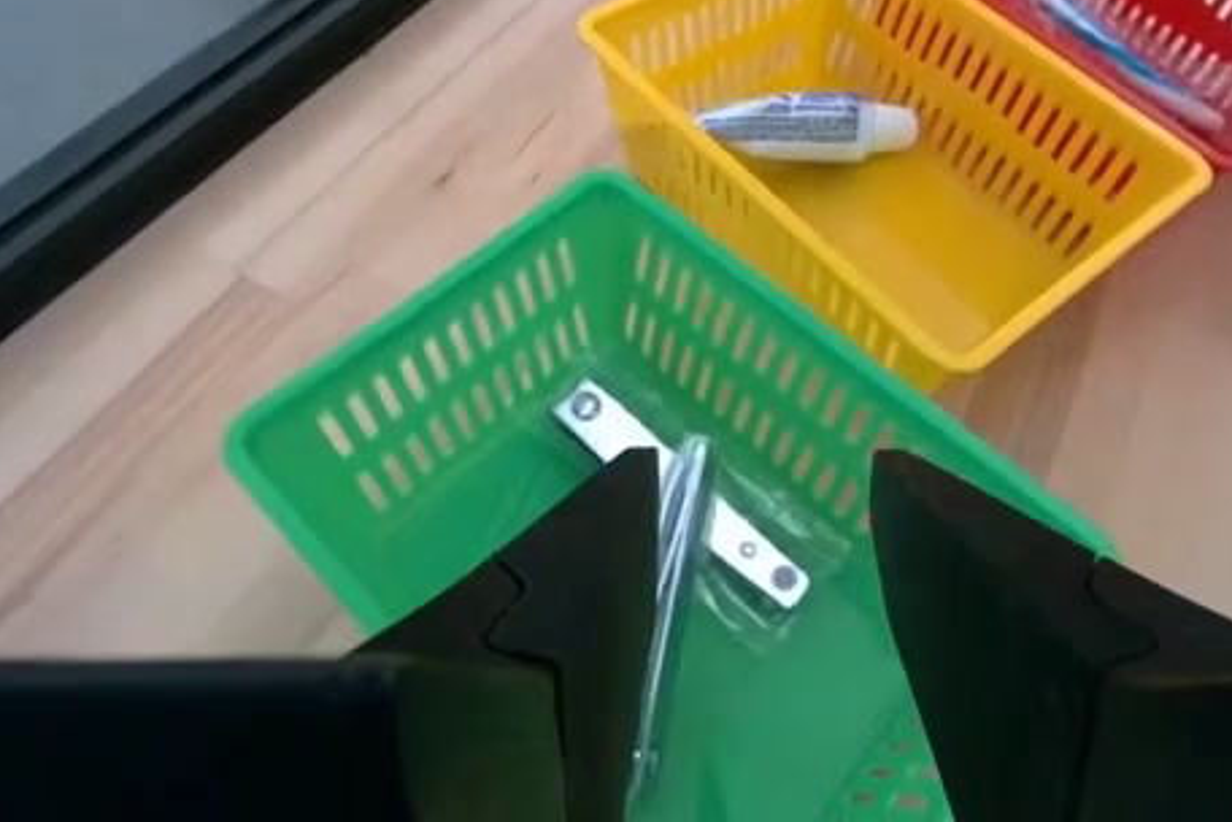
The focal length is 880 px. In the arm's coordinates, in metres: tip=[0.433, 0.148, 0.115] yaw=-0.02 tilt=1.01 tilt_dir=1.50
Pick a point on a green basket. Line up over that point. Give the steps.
Green basket: pixel (455, 377)
Spot straight below the gripper: (696, 734)
Error right in the image ~ -0.061 m
Error up in the image ~ 0.073 m
Image right, in the arm's axes = (cos(yaw), sin(yaw)) = (cos(-0.02), sin(-0.02)) = (1.000, -0.020)
Image up, in the arm's axes = (-sin(yaw), cos(yaw)) = (0.020, 1.000)
Move = error right * image right + error up * image up = -0.061 * (1.000, -0.020) + 0.073 * (0.020, 1.000) = (-0.060, 0.074) m
Target = tip + move = (0.433, 0.148) + (-0.060, 0.074) = (0.373, 0.222) m
Distance to move = sqrt((-0.060)**2 + 0.074**2) = 0.095 m
Lined up before moving (within 0.02 m)? 0.095 >= 0.02, so no
